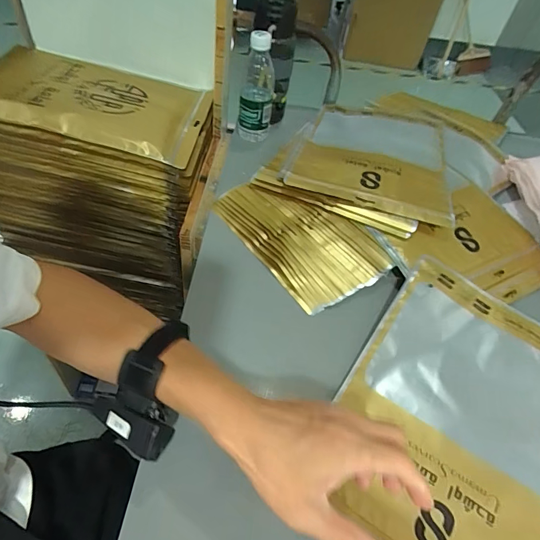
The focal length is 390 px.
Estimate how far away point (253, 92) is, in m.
0.649
